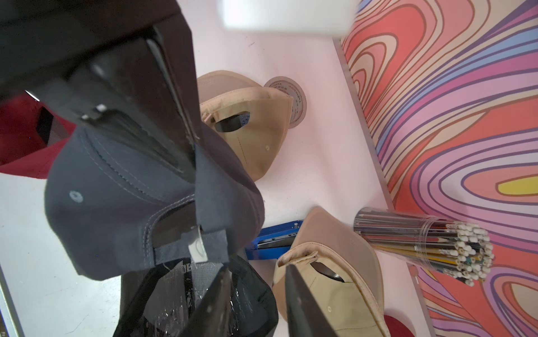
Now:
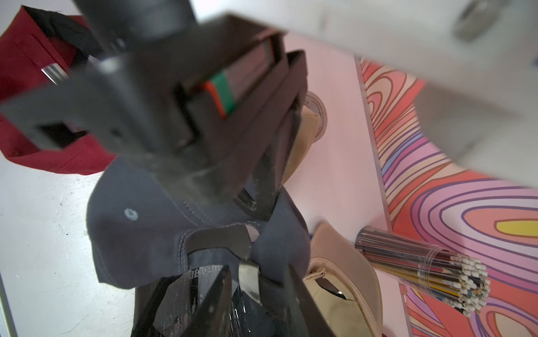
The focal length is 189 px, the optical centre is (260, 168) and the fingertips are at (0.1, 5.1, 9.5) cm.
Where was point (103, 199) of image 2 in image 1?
[53, 187]
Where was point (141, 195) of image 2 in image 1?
[81, 175]
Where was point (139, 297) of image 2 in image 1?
[124, 288]
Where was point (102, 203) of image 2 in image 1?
[52, 191]
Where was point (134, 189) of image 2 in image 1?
[75, 169]
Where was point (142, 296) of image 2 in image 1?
[127, 287]
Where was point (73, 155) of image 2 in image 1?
[48, 158]
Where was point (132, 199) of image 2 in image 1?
[74, 180]
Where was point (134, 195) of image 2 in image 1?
[75, 176]
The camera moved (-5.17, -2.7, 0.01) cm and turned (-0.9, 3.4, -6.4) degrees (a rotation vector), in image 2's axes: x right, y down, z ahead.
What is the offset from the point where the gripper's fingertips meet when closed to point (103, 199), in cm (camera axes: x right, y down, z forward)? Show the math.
Match in image 1: (53, 187)
Lens distortion: small
Without the rotation = (53, 187) rotated by (0.9, -3.4, 6.4) degrees = (26, 160)
Disparity in x = 26 - 103 = -77 px
Pixels from centre = 26 - 260 = -234 px
Depth = (focal length · move right - pixels from centre · move ahead) / disparity = (189 · (-5.17) - (-234) · 0.01) / (-77) = (-977.13 - (-2.34)) / (-77) = -974.79 / (-77) = 12.7 cm
Right of the camera = (x - centre x) · depth / focal length = (103 - 260) · 12.7 / 189 = -10.5 cm
Down from the camera = (y - centre y) · depth / focal length = (199 - 168) · 12.7 / 189 = 2.1 cm
Offset = (right, down, depth) - fingertips = (-10.5, 2.1, 12.7) - (0.1, 5.1, 9.5) = (-10.6, -3.0, 3.2) cm
Between the fingers? no
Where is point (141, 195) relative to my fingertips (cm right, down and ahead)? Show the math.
Match in image 1: (81, 175)
Lens distortion: small
Without the rotation = (81, 175) rotated by (0.9, -3.4, 6.4) degrees = (59, 150)
Disparity in x = 59 - 141 = -82 px
Pixels from centre = 59 - 260 = -201 px
Depth = (focal length · move right - pixels from centre · move ahead) / disparity = (189 · (-5.17) - (-201) · 0.01) / (-82) = (-977.13 - (-2.01)) / (-82) = -975.12 / (-82) = 11.9 cm
Right of the camera = (x - centre x) · depth / focal length = (141 - 260) · 11.9 / 189 = -7.5 cm
Down from the camera = (y - centre y) · depth / focal length = (195 - 168) · 11.9 / 189 = 1.7 cm
Offset = (right, down, depth) - fingertips = (-7.5, 1.7, 11.9) - (0.1, 5.1, 9.5) = (-7.6, -3.4, 2.4) cm
Between the fingers? no
